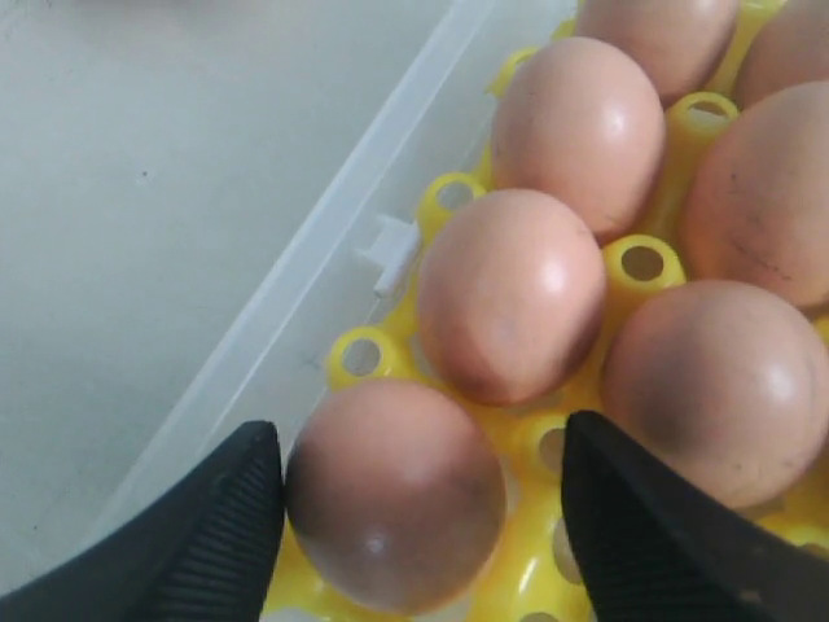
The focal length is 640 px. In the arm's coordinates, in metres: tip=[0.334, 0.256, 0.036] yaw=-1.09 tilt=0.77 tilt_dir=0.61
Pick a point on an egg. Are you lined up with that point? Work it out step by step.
Egg: pixel (395, 491)
Going straight down, the gripper lands at: (420, 465)
Offset right in the picture ~ -0.003 m
Offset up in the picture ~ -0.005 m
Picture right, in the arm's axes = (cos(yaw), sin(yaw)) = (cos(-1.09), sin(-1.09)) = (0.462, -0.887)
Picture up, in the arm's axes = (-sin(yaw), cos(yaw)) = (0.887, 0.462)
Move = offset right * picture right + offset up * picture up = -0.003 * (0.462, -0.887) + (-0.005) * (0.887, 0.462) = (-0.006, 0.000) m
Goal = tip + move = (0.334, 0.256) + (-0.006, 0.000) = (0.328, 0.256) m
Length of the move = sqrt((-0.006)**2 + 0.000**2) = 0.006 m
Lined up (within 0.02 m)? 0.006 < 0.02, so yes
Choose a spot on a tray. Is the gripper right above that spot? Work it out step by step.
Tray: pixel (356, 357)
Going straight down, the gripper lands at: (420, 465)
Offset right in the picture ~ -0.017 m
Offset up in the picture ~ 0.029 m
Picture right, in the arm's axes = (cos(yaw), sin(yaw)) = (cos(-1.09), sin(-1.09)) = (0.462, -0.887)
Picture up, in the arm's axes = (-sin(yaw), cos(yaw)) = (0.887, 0.462)
Move = offset right * picture right + offset up * picture up = -0.017 * (0.462, -0.887) + 0.029 * (0.887, 0.462) = (0.018, 0.028) m
Goal = tip + move = (0.334, 0.256) + (0.018, 0.028) = (0.352, 0.284) m
Length of the move = sqrt(0.018**2 + 0.028**2) = 0.033 m
Lined up (within 0.02 m)? 0.033 >= 0.02, so no
